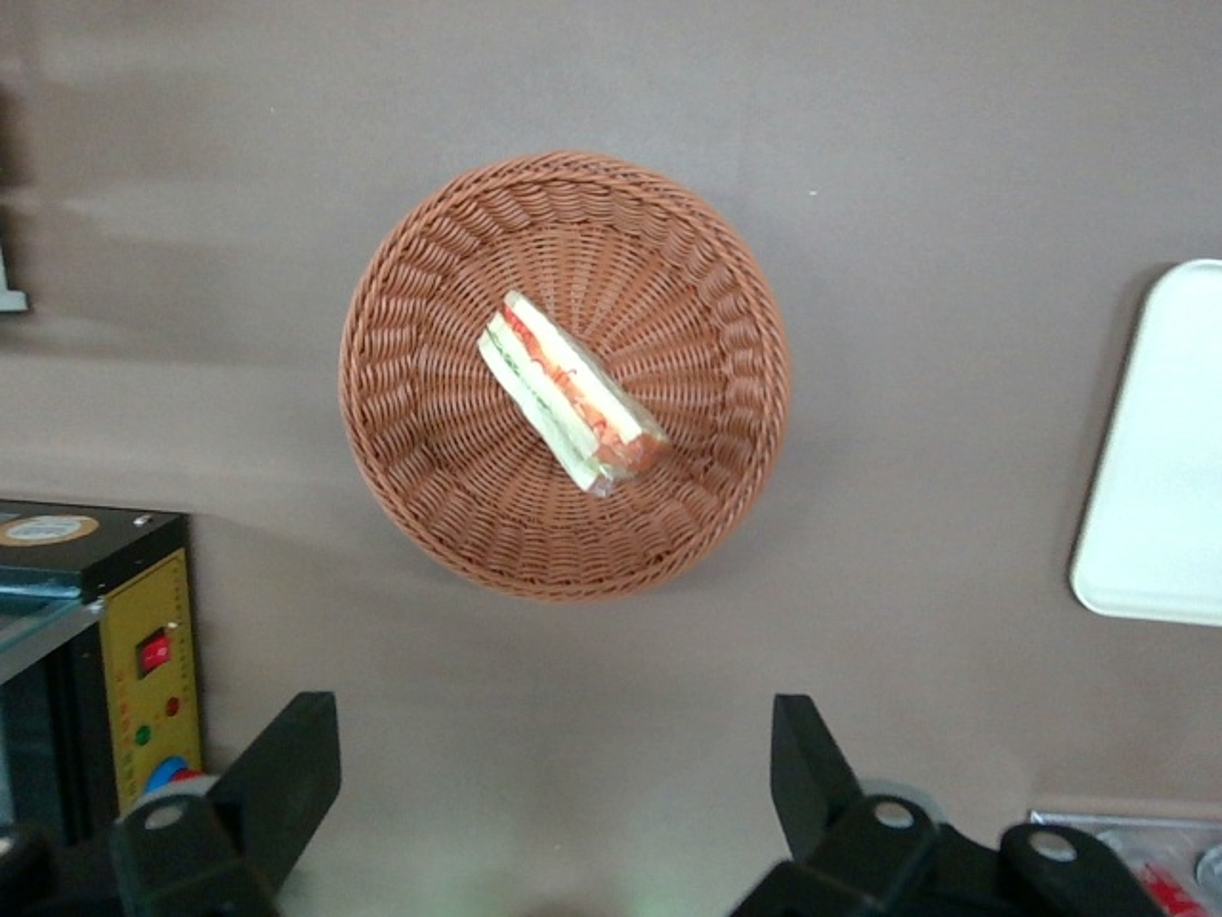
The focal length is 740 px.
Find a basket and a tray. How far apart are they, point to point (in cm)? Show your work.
Basket: at (411, 480), depth ~ 52.1 cm
Tray: at (1165, 480), depth ~ 54.8 cm
Difference across the image ~ 55.3 cm
Depth difference = 54.8 - 52.1 = 2.7 cm
Total distance = sqrt(difference across the image**2 + depth difference**2) = sqrt(55.3**2 + 2.7**2) = 55.4 cm
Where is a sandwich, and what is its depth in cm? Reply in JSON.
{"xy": [569, 392], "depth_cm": 44.1}
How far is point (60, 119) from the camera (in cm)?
49.5
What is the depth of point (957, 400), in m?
0.539
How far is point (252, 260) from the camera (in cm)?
51.7
